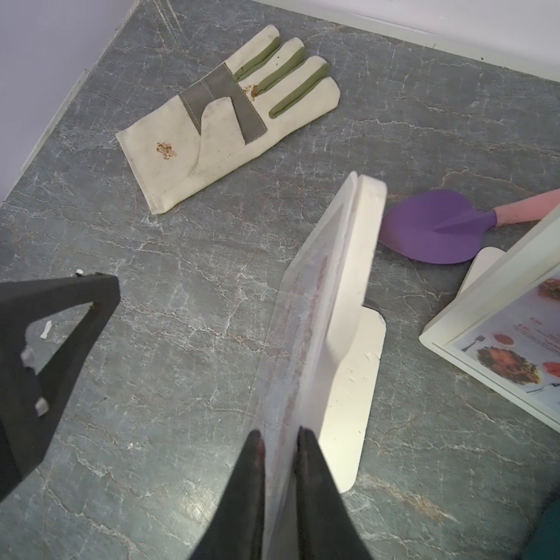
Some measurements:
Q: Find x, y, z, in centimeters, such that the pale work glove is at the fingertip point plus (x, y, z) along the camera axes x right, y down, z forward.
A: -0.9, -25.2, 27.8
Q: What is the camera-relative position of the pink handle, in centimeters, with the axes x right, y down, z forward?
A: 22.8, -5.3, 28.1
